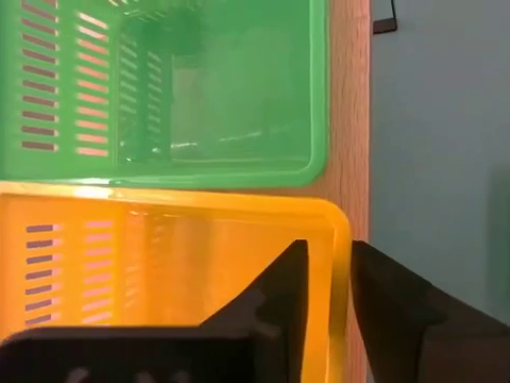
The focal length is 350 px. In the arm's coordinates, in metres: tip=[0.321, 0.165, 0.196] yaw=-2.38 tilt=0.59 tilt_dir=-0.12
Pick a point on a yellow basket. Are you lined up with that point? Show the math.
Yellow basket: pixel (112, 256)
Where the gripper would land: (401, 238)
Error right in the picture: about -0.151 m
Error up in the picture: about -0.009 m
Picture right, in the arm's axes = (cos(yaw), sin(yaw)) = (cos(-2.38), sin(-2.38)) = (-0.724, -0.690)
Picture up, in the arm's axes = (-sin(yaw), cos(yaw)) = (0.690, -0.724)
Move = error right * picture right + error up * picture up = -0.151 * (-0.724, -0.690) + (-0.009) * (0.690, -0.724) = (0.103, 0.111) m
Goal = tip + move = (0.321, 0.165) + (0.103, 0.111) = (0.424, 0.276) m
Distance to move = sqrt(0.103^2 + 0.111^2) = 0.151 m
Lined up (within 0.02 m)? 0.151 >= 0.02, so no
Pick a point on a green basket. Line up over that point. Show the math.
Green basket: pixel (162, 94)
Where the gripper would land: (401, 238)
Error right in the picture: about -0.130 m
Error up in the picture: about 0.093 m
Picture right, in the arm's axes = (cos(yaw), sin(yaw)) = (cos(-2.38), sin(-2.38)) = (-0.724, -0.690)
Picture up, in the arm's axes = (-sin(yaw), cos(yaw)) = (0.690, -0.724)
Move = error right * picture right + error up * picture up = -0.130 * (-0.724, -0.690) + 0.093 * (0.690, -0.724) = (0.158, 0.022) m
Goal = tip + move = (0.321, 0.165) + (0.158, 0.022) = (0.479, 0.187) m
Distance to move = sqrt(0.158^2 + 0.022^2) = 0.160 m
Lined up before moving (within 0.02 m)? 0.160 >= 0.02, so no
